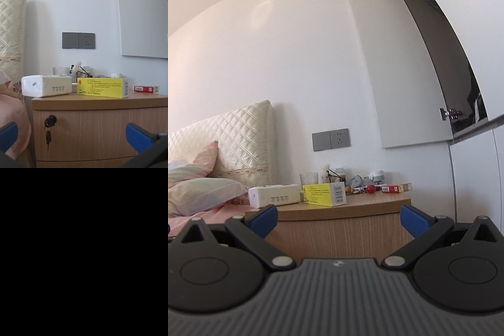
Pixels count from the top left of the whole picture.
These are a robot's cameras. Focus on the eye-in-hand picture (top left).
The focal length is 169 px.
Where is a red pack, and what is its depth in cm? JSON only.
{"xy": [145, 89], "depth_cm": 57.4}
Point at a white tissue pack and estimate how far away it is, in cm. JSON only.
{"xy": [46, 85], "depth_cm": 44.5}
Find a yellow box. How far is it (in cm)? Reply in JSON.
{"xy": [103, 88], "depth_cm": 46.3}
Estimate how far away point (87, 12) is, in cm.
84.8
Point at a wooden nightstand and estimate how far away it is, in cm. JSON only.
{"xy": [103, 129], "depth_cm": 41.8}
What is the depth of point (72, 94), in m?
0.514
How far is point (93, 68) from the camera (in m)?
0.865
